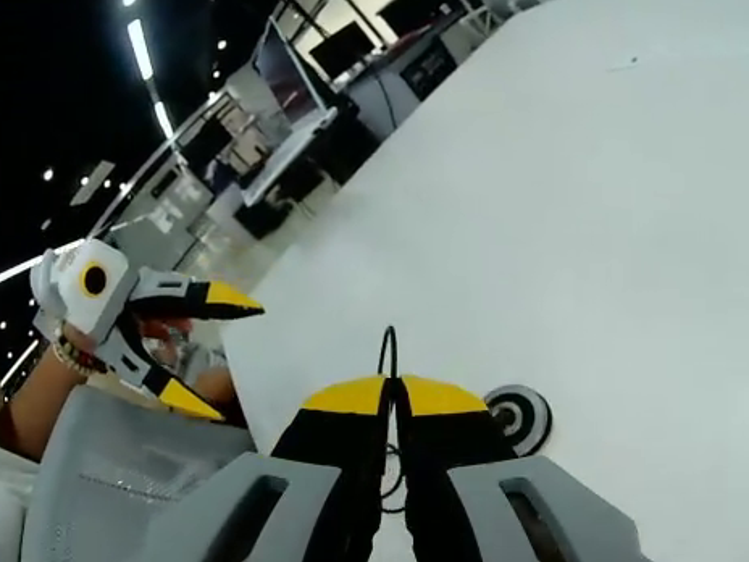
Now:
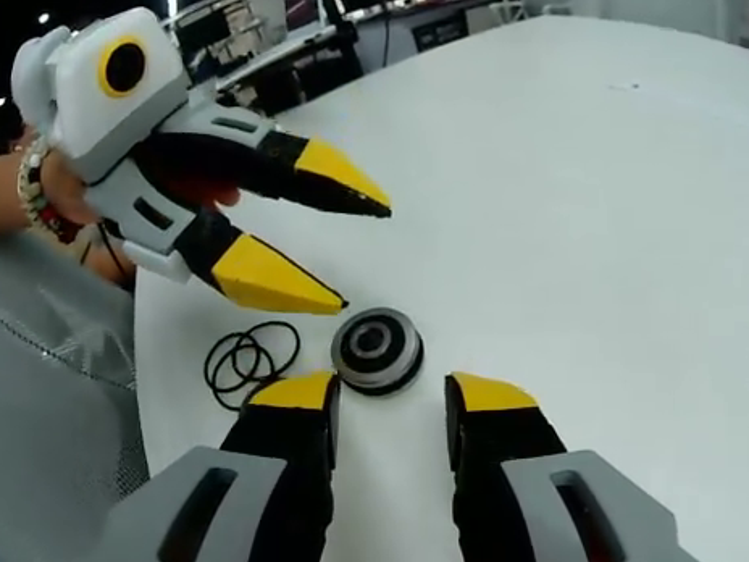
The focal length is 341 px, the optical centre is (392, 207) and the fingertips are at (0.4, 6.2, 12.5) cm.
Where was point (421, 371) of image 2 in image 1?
[550, 437]
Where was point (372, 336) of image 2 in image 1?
[505, 416]
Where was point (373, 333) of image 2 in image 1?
[505, 413]
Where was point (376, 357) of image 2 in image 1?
[514, 433]
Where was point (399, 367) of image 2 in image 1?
[533, 436]
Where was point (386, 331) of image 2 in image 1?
[516, 409]
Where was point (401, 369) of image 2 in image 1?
[535, 437]
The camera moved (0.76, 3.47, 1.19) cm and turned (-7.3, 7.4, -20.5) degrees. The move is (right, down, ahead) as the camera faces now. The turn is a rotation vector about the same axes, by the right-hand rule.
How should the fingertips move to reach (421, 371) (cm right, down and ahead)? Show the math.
Match in image 1: (550, 437)
Lens distortion: too large to triangulate
Estimated depth ≈ 14.7 cm
Right of the camera ≈ 1.3 cm
Down from the camera ≈ 7.7 cm
From the fingertips = (right, down, depth) − fingertips = (1.3, 7.7, 14.7) − (0.4, 6.2, 12.5) = (0.9, 1.5, 2.2) cm
Between the fingers? no
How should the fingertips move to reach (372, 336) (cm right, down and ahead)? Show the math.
Match in image 1: (505, 416)
Lens distortion: too large to triangulate
Estimated depth ≈ 14.8 cm
Right of the camera ≈ -1.0 cm
Down from the camera ≈ 5.9 cm
From the fingertips = (right, down, depth) − fingertips = (-1.0, 5.9, 14.8) − (0.4, 6.2, 12.5) = (-1.4, -0.3, 2.3) cm
Between the fingers? no
